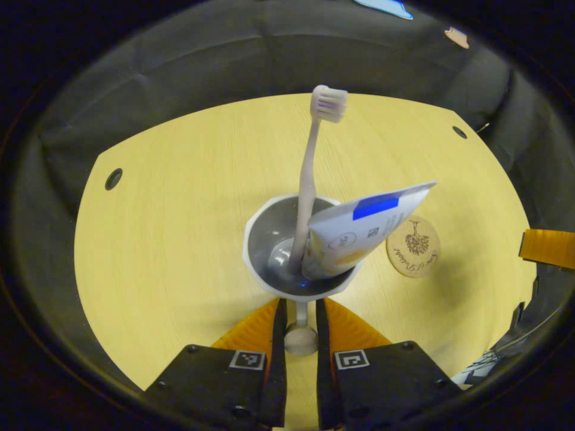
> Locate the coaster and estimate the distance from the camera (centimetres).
(412, 245), 22.4 cm
